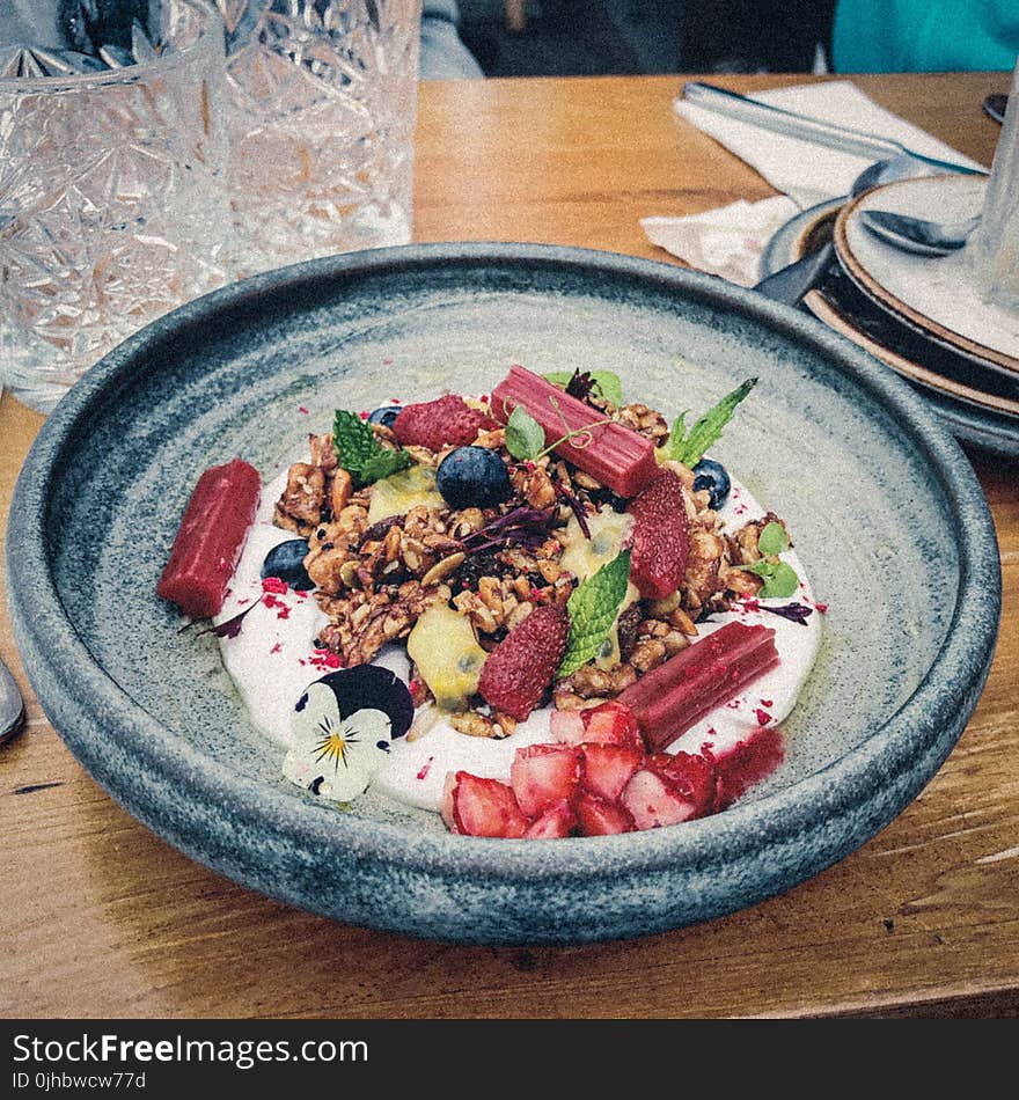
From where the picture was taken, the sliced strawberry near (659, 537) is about 441 mm away.
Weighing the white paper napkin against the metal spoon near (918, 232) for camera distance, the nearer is the metal spoon.
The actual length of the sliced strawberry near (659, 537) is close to 34 mm.
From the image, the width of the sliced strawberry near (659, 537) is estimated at 15 mm.
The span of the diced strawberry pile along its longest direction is 79 mm.
